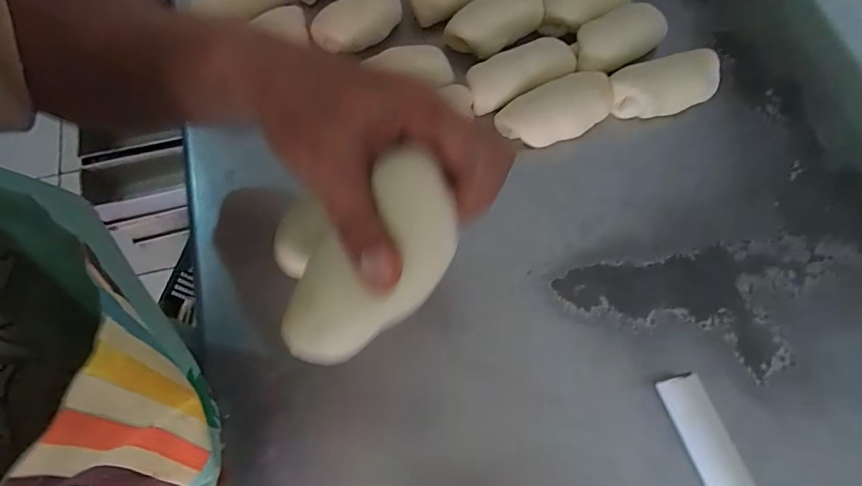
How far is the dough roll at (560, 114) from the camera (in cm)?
46.5
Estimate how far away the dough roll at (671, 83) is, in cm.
47.2
